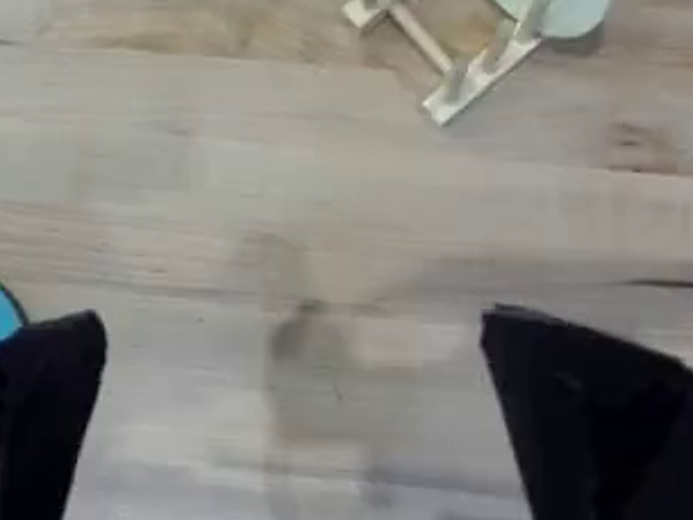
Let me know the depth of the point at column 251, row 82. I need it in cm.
46.3 centimeters
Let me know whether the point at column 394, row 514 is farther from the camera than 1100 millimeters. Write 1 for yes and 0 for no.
0
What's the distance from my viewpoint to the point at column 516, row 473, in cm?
44.8 centimeters
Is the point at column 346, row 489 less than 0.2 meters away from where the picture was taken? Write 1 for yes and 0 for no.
0
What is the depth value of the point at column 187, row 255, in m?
0.457 meters
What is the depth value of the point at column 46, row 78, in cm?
46.4 centimeters
